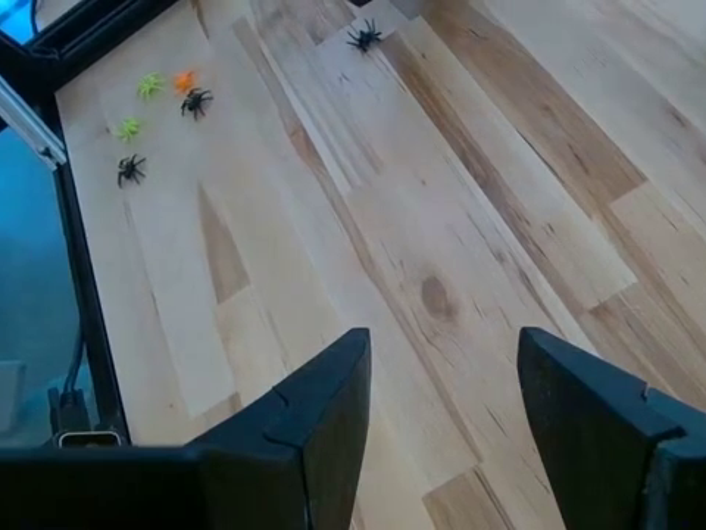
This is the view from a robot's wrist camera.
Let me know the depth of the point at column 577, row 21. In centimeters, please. I'd estimate 33.5 cm.
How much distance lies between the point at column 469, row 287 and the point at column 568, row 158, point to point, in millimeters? Roughly 110 mm.
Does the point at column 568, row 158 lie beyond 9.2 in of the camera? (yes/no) Yes.
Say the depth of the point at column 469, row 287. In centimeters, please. Somewhere near 30.5 cm.
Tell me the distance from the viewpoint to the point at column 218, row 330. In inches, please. 14.8 in or so.
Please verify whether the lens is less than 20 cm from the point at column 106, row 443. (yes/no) No.
